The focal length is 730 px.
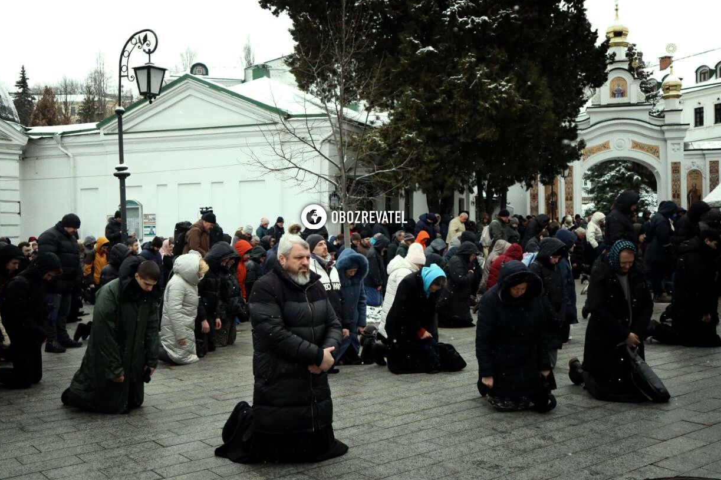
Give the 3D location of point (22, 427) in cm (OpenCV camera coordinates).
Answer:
(-320, 178, 694)

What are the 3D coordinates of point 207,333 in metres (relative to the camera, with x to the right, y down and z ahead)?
(-2.33, 1.42, 11.13)

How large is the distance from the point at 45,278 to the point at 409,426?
4905 mm

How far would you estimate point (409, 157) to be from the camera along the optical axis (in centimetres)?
2177

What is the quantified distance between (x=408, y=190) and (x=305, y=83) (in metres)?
5.44

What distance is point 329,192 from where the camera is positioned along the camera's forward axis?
2474 centimetres

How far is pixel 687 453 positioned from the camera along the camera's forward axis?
592 centimetres

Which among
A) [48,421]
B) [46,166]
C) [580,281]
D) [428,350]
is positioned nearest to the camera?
[48,421]

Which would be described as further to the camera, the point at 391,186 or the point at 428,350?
the point at 391,186

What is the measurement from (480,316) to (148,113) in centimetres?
2152

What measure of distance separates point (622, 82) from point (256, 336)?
50.2m

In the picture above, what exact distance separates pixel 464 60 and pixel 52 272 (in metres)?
16.8

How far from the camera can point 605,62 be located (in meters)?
27.3

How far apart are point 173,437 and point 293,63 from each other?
2205cm

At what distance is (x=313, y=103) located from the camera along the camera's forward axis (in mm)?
22413

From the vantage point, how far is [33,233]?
27.8 metres

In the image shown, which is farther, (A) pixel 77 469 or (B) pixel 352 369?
(B) pixel 352 369

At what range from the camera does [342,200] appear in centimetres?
1910

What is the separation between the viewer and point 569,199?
48.0 meters

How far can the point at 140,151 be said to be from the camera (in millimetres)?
26393

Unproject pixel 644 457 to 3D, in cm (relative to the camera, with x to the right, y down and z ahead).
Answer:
(224, 172, 583)

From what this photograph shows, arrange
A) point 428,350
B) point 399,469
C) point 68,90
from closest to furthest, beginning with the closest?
point 399,469 < point 428,350 < point 68,90

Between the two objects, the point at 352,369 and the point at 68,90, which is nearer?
the point at 352,369
